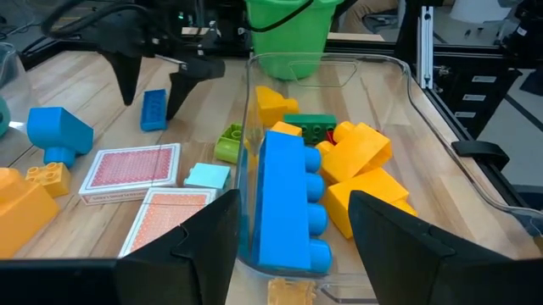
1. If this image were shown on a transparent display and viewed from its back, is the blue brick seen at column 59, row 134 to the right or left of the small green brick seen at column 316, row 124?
Right
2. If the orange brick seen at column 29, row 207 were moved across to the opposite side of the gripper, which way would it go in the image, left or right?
Right
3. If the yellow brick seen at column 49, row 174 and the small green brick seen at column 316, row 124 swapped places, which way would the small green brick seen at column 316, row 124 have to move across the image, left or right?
Left
